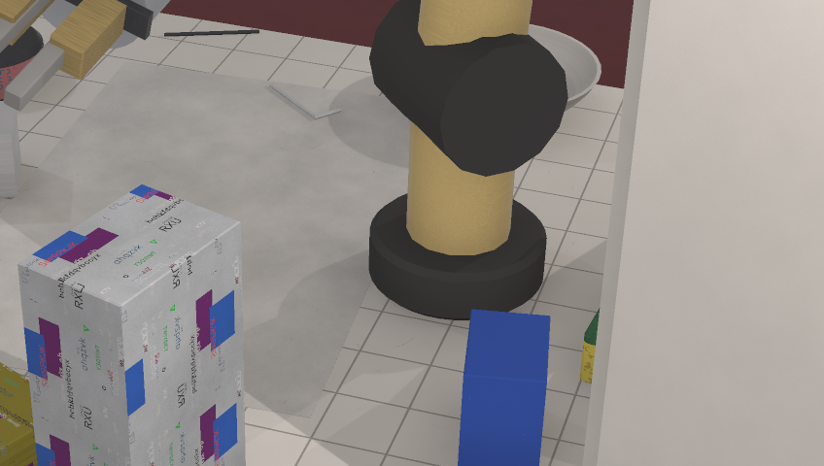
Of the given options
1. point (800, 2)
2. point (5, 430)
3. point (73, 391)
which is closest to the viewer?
point (800, 2)

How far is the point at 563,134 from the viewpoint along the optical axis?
51.22 inches

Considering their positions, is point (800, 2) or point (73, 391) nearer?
point (800, 2)

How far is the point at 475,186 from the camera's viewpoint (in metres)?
1.07

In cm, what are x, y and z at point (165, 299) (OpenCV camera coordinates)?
(-11.5, 3.1, 83.0)

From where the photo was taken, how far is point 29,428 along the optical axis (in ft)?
3.11

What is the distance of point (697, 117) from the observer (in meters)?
0.71

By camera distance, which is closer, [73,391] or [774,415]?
[774,415]

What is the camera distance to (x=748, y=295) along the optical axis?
0.74 meters

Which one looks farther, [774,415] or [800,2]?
[774,415]

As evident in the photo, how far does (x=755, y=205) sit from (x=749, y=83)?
0.177ft

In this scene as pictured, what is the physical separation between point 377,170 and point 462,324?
194 mm

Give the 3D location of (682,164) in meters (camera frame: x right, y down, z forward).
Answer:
(0.110, -0.028, 0.722)

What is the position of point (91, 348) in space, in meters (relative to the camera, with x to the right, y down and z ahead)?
(-0.149, 0.054, 0.825)

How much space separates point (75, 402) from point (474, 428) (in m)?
0.22

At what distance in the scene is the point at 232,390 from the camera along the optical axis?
91.0 cm

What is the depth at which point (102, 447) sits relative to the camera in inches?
33.65

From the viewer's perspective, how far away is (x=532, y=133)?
104.6 cm

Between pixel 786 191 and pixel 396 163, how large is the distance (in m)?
0.57

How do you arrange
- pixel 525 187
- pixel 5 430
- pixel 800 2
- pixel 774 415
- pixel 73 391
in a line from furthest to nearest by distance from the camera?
pixel 525 187
pixel 5 430
pixel 73 391
pixel 774 415
pixel 800 2

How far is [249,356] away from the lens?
1053 mm

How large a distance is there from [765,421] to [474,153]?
318 millimetres

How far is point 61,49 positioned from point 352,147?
36.4 cm
